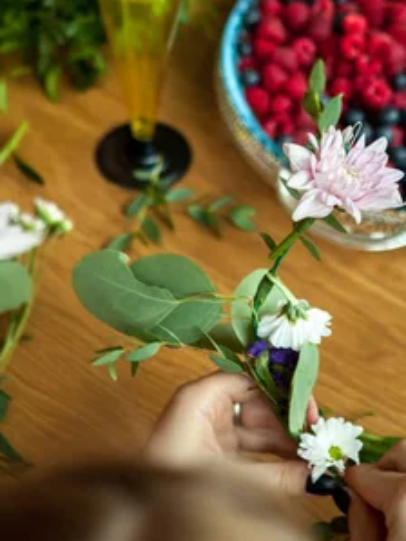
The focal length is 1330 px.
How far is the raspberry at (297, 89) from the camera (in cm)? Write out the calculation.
Opposite edges: (299, 72), (300, 106)
Real size ≈ 3.1 cm
Size in the image = √((300 − 299)² + (106 − 72)²) = 34 px
Depth = focal length × real size ÷ size in the image = 1330 × 3.1 ÷ 34 = 121.3 cm
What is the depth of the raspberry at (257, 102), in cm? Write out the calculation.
Opposite edges: (257, 86), (257, 118)
Real size ≈ 2.9 cm
Size in the image = 118 − 86 = 32 px
Depth = focal length × real size ÷ size in the image = 1330 × 2.9 ÷ 32 = 120.5 cm
